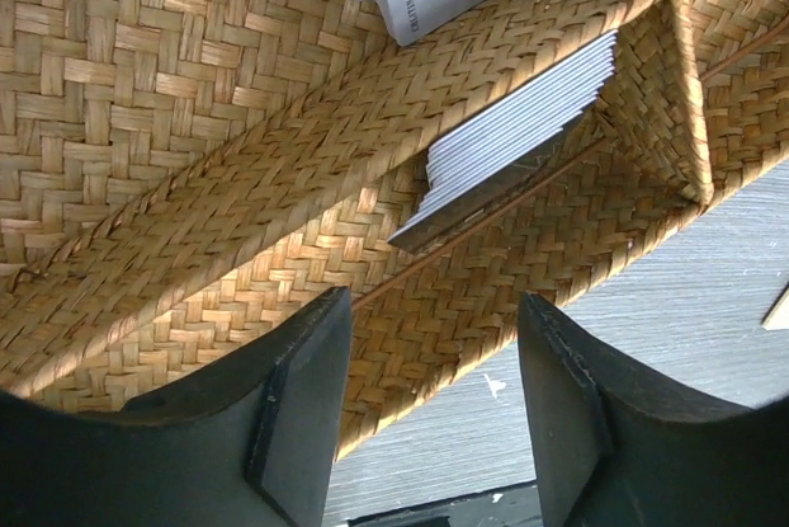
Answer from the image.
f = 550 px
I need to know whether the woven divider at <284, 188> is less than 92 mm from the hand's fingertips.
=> Yes
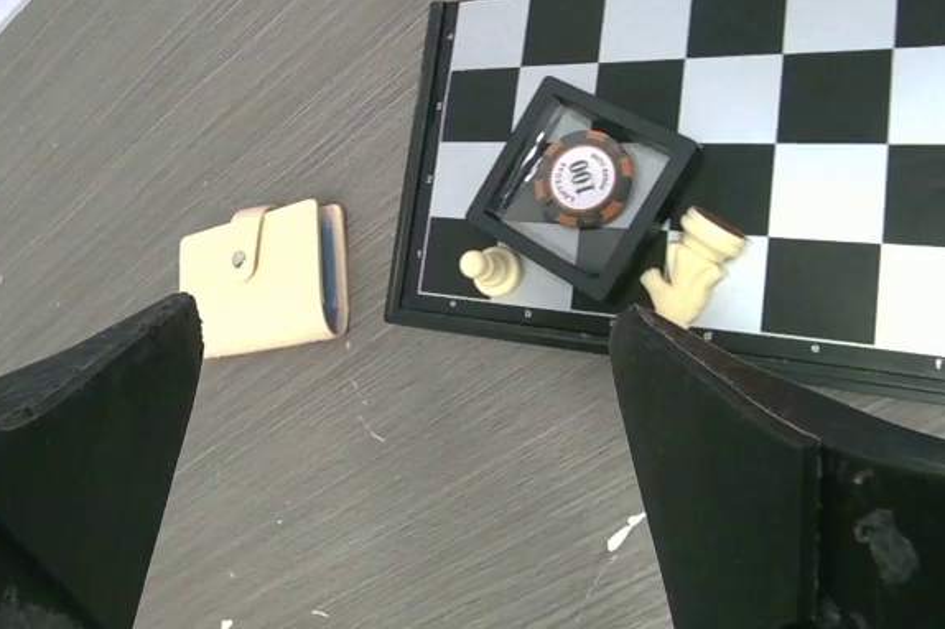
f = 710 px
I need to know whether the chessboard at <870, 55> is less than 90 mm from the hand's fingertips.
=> No
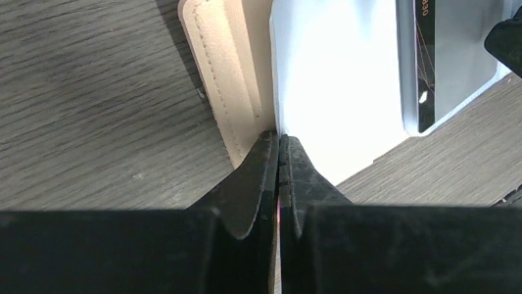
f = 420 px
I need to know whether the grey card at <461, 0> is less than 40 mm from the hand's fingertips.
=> No
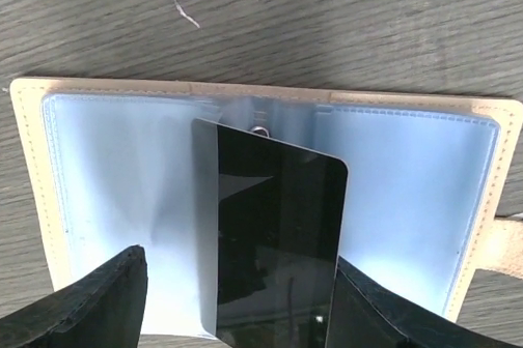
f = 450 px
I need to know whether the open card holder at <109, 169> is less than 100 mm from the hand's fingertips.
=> Yes
